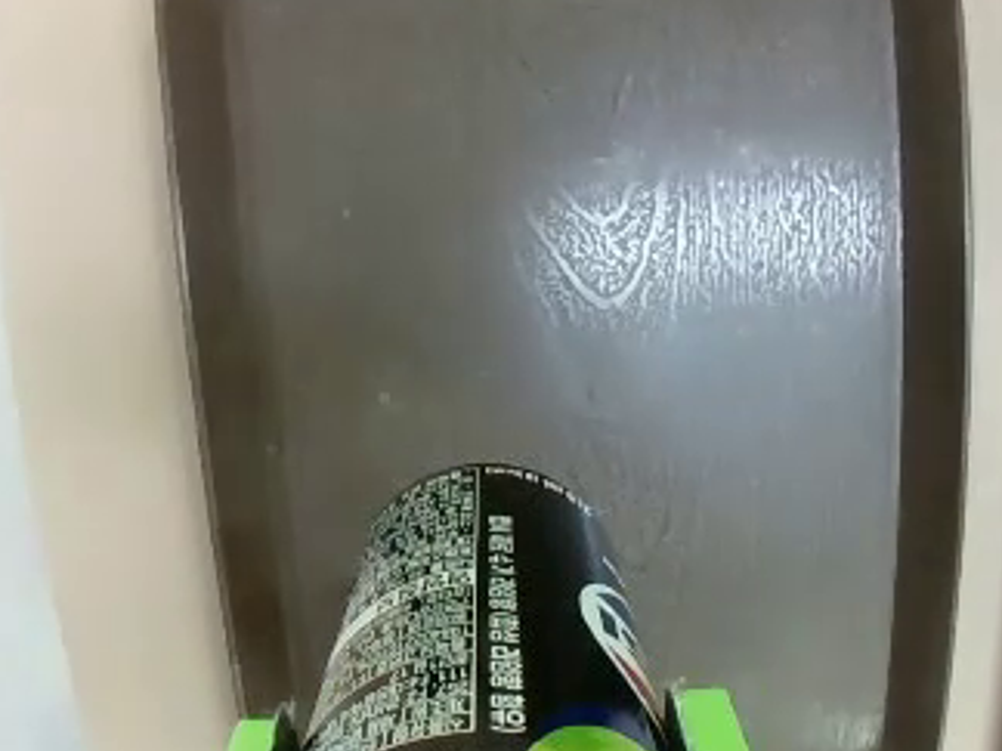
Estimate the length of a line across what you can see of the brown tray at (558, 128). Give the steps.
Physical size ≈ 28.7 cm
Opposite edges: (187, 330), (966, 330)
Size in the image = 966 − 187 = 779 px
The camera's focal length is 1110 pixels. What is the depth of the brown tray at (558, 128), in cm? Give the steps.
Distance from the camera = focal length × physical size / size in the image = 1110 × 28.7 / 779 = 40.9 cm
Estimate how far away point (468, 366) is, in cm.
41.1
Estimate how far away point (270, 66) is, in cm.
37.9
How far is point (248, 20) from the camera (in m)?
0.374
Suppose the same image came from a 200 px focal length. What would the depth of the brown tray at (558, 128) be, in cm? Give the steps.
Distance from the camera = focal length × physical size / size in the image = 200 × 28.7 / 779 = 7.4 cm
